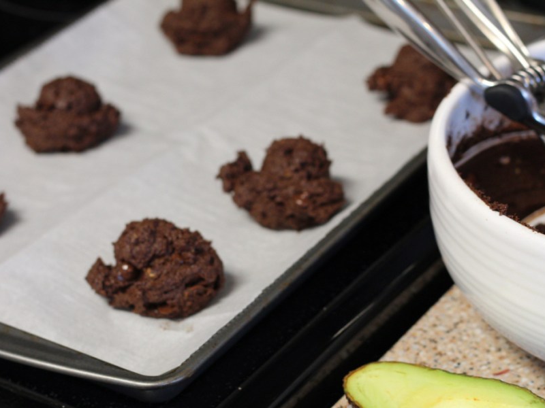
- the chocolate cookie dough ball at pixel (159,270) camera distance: 57.2 cm
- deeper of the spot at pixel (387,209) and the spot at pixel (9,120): The spot at pixel (9,120)
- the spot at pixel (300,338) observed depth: 55.2 cm
